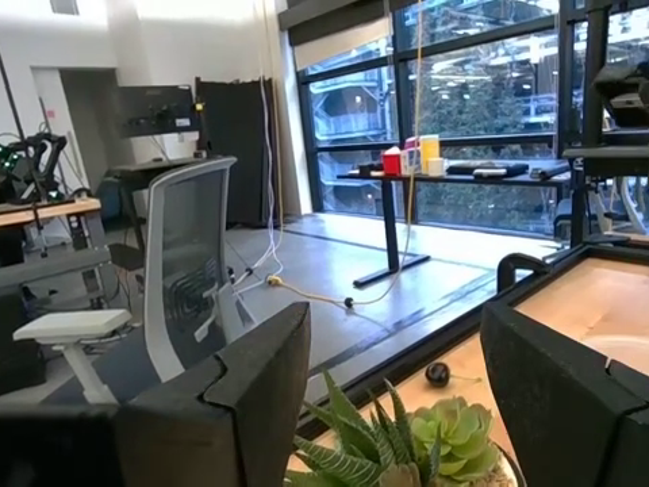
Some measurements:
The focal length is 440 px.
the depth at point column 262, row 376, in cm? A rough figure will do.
about 7cm
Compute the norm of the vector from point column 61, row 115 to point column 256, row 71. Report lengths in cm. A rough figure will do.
about 164cm
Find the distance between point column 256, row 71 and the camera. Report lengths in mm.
about 4127mm
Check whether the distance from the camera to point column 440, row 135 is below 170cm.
nope
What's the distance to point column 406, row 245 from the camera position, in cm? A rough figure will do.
about 358cm
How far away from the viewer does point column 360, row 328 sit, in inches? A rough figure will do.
about 91in
